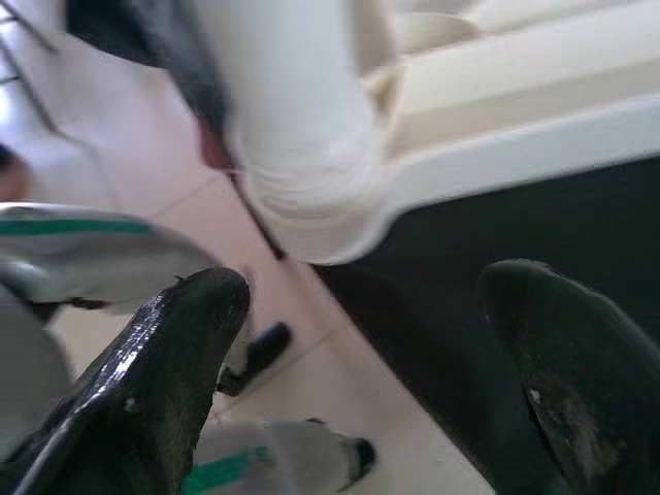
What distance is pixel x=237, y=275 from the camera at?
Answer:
About 4 in.
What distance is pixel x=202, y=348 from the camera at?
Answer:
About 3 in.
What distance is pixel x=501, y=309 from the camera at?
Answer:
About 4 in.
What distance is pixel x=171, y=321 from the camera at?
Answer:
About 3 in.
